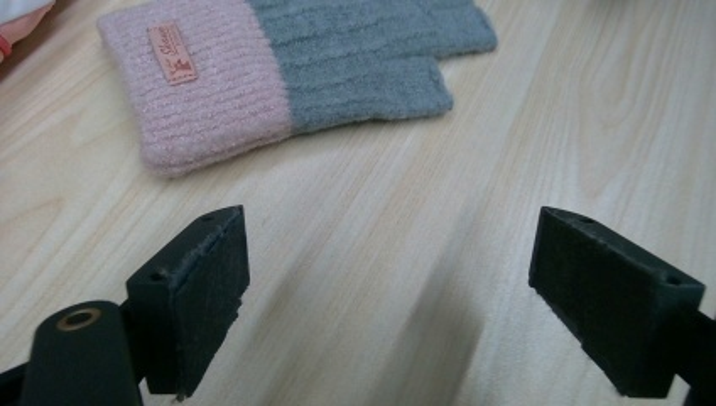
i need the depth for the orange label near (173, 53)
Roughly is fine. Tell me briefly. Maybe 0.14 m.
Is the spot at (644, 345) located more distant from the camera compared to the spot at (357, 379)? No.
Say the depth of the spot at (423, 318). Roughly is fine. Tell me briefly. Approximately 0.12 m.
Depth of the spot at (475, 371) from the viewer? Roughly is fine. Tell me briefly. Approximately 0.11 m.
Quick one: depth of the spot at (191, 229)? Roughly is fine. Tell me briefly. About 0.08 m.
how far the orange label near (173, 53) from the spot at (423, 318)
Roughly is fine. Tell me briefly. My estimate is 0.13 m.
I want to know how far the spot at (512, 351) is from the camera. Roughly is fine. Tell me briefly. I'd estimate 0.12 m.
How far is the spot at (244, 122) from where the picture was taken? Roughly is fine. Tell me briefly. That's 0.13 m.
